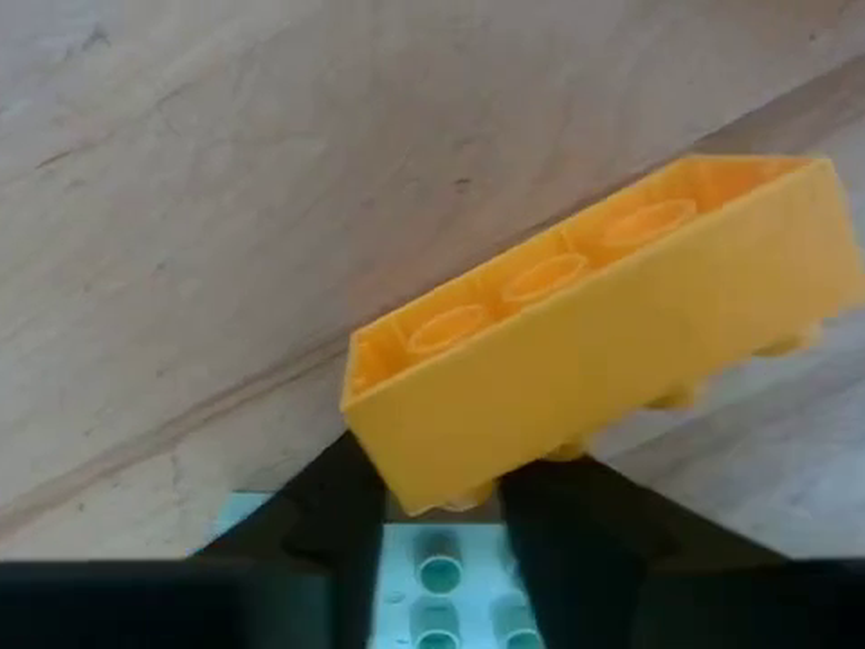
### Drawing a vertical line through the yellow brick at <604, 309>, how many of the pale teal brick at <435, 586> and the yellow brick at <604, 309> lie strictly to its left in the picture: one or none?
one

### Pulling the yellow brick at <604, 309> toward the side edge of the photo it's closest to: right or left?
right

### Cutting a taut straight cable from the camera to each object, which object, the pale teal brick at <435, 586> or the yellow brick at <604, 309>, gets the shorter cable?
the yellow brick

